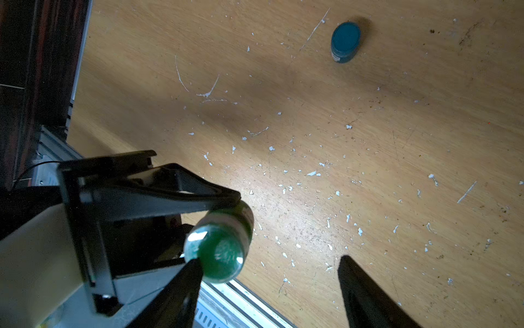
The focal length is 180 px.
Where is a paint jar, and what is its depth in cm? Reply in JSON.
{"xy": [344, 39], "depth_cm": 21.9}
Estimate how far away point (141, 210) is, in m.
0.112
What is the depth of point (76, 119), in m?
0.426
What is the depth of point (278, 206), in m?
0.303
